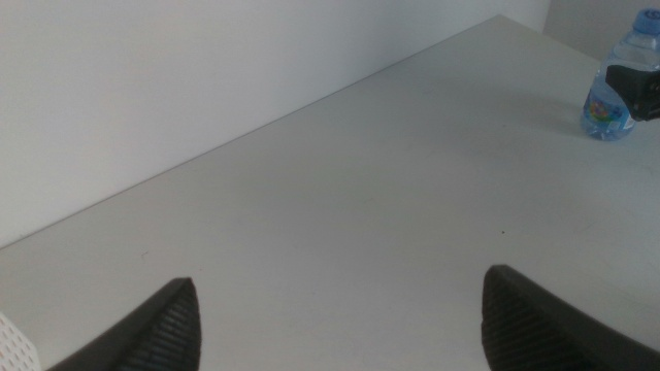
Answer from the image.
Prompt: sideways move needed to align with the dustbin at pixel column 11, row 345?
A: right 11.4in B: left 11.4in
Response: B

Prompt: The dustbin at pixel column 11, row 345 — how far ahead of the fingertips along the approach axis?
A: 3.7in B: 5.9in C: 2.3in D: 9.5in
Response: D

